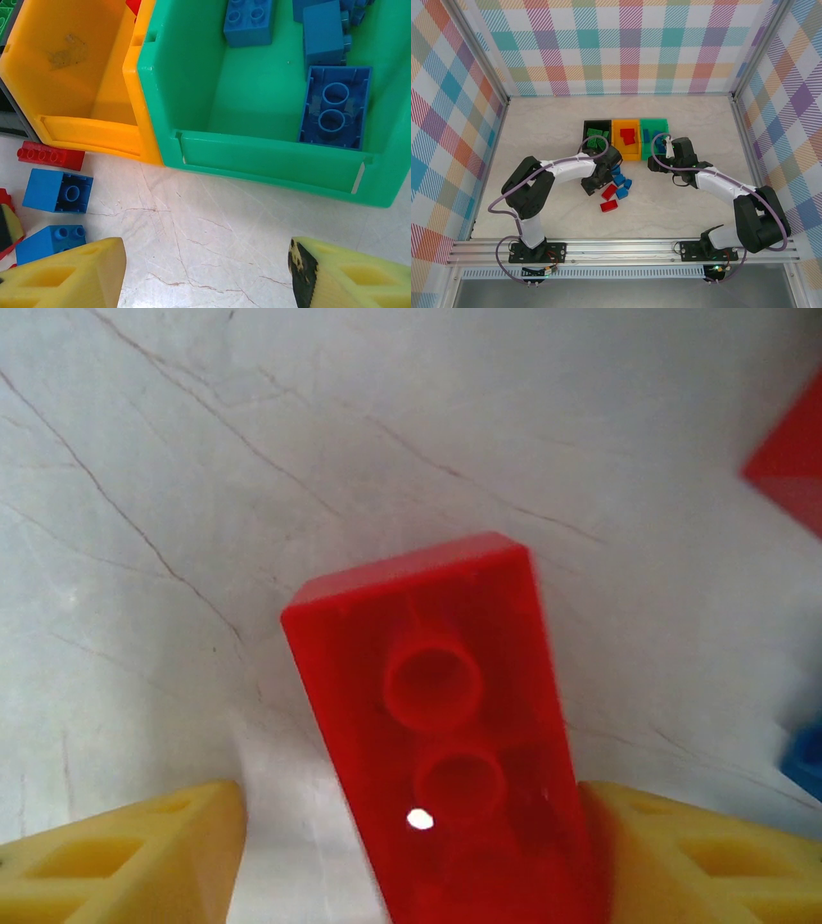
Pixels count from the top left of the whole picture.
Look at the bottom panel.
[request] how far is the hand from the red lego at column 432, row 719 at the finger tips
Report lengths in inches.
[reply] 1.3
